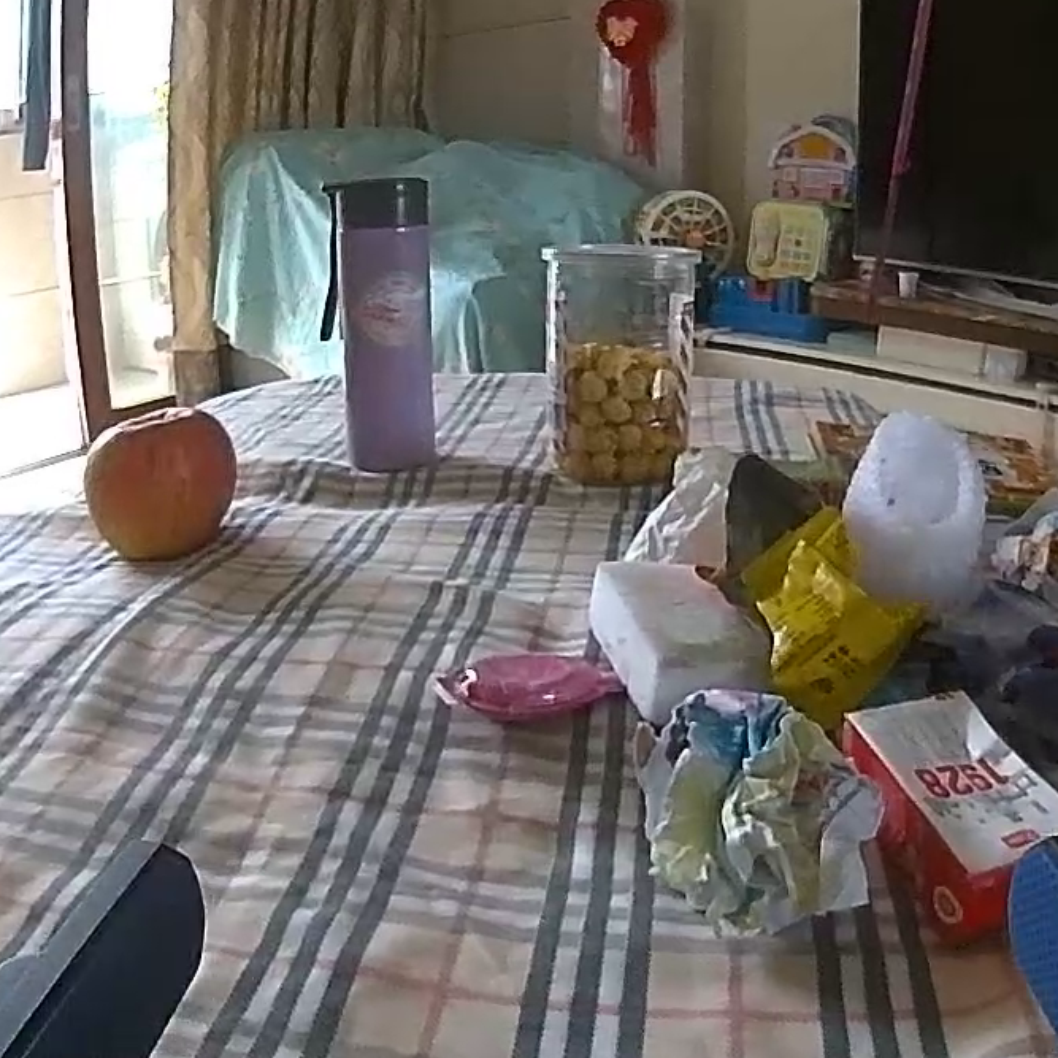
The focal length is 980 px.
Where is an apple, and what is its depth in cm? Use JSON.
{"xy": [161, 484], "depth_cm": 49.4}
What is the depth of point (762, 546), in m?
0.394
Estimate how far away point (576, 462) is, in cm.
61.0
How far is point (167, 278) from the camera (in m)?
2.214
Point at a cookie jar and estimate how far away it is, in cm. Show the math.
Location: (621, 362)
Endpoints: (546, 366), (690, 366)
Apparent size = 690 - 546 = 144 px
Physical size ~ 9.0 cm
Distance from the camera = focal length * physical size / apparent size = 980 * 9.0 / 144 = 61.2 cm
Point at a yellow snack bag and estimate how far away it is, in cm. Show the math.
Location: (827, 616)
Endpoints: (763, 552), (876, 685)
Apparent size = sqrt((876 - 763)**2 + (685 - 552)**2) = 175 px
Physical size ~ 6.9 cm
Distance from the camera = focal length * physical size / apparent size = 980 * 6.9 / 175 = 38.6 cm
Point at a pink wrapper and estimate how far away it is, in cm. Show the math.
Location: (525, 687)
Endpoints: (445, 695), (616, 680)
Apparent size = sqrt((616 - 445)**2 + (695 - 680)**2) = 172 px
Physical size ~ 6.7 cm
Distance from the camera = focal length * physical size / apparent size = 980 * 6.7 / 172 = 38.2 cm
